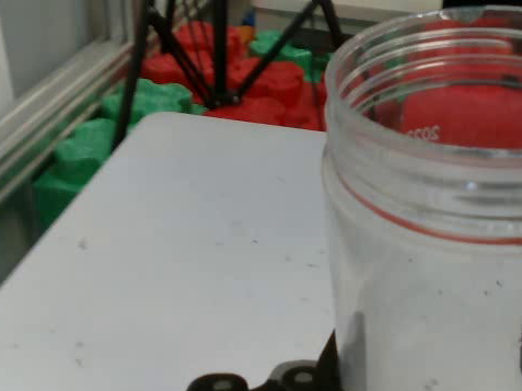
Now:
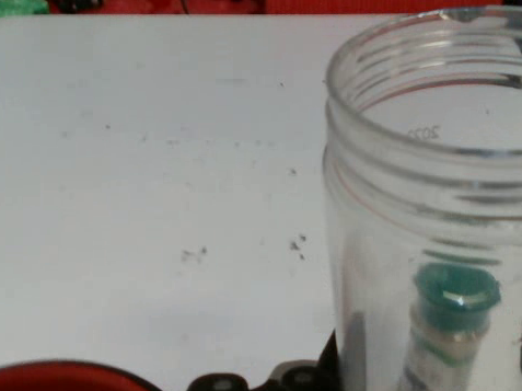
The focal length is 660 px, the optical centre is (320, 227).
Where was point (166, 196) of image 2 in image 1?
[308, 322]
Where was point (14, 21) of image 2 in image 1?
[171, 118]
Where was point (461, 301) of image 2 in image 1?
moved
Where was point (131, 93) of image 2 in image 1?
[275, 208]
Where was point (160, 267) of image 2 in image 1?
out of view
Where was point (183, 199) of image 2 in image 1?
[323, 328]
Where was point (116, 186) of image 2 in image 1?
[263, 305]
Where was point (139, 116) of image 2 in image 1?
[282, 233]
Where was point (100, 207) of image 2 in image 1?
[250, 325]
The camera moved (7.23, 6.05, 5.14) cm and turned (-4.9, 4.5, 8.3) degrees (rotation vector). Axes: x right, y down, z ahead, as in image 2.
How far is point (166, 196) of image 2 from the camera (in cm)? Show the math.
Match in image 1: (308, 322)
Lens distortion: small
With the camera's turn undone = (308, 322) rotated by (4.9, -4.5, -8.3) degrees = (266, 270)
Shift in x = 266 − 166 = 100 px
Pixels from centre = 266 − 320 = -54 px
Depth = (focal length × move right − pixels from centre × move ahead) ÷ shift = (660 × 7.23 − (-54) × 5.14) ÷ 100 = (4771.8 − (-277.56)) ÷ 100 = 5049.36 ÷ 100 = 50.5 cm
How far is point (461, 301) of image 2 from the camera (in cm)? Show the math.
Match in image 1: it moved, so can't triangulate
Estimated depth ≈ 11.8 cm
